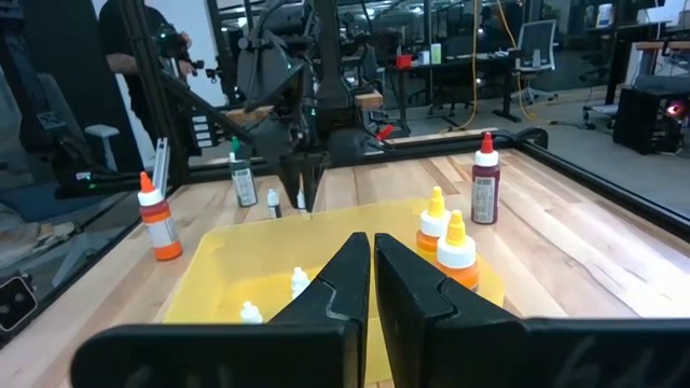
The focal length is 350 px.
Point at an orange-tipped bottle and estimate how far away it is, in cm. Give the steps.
Position in the image: (458, 264)
Edge pixels: (438, 250), (475, 250)
Apparent span = 475 - 438 = 37 px
Physical span ≈ 2.6 cm
Distance = focal length × physical span / apparent span = 350 × 2.6 / 37 = 24.6 cm
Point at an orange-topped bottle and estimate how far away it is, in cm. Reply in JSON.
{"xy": [435, 217], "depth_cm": 29.4}
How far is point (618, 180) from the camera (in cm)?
255.5
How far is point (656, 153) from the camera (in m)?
2.972
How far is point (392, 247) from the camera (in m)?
0.092
